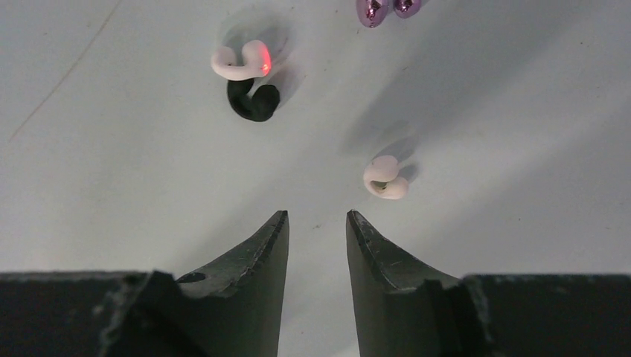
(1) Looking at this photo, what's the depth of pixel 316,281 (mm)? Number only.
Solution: 215
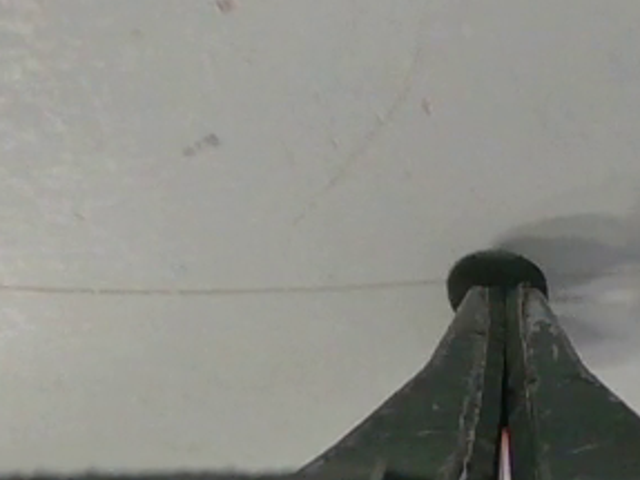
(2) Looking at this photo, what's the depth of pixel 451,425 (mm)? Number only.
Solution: 90
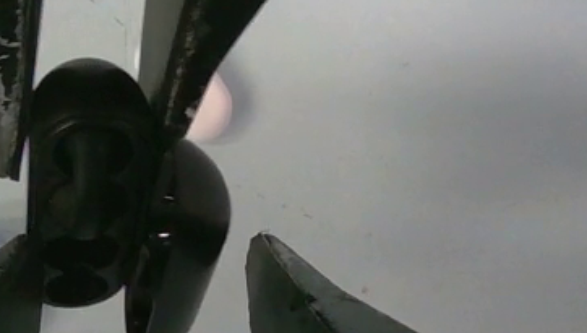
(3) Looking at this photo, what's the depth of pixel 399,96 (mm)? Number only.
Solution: 463
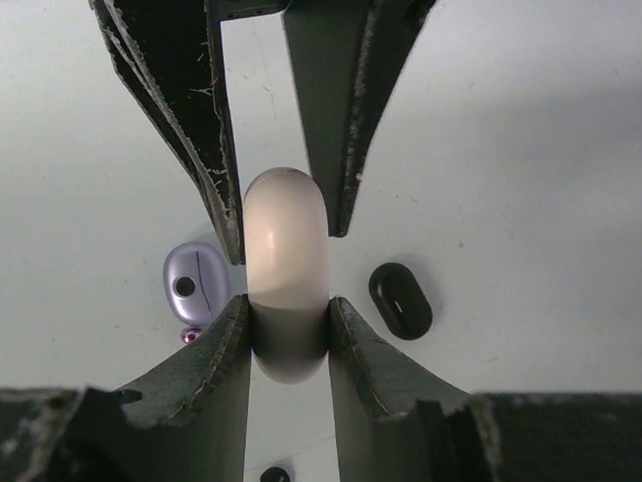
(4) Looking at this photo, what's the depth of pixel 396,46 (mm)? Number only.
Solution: 120
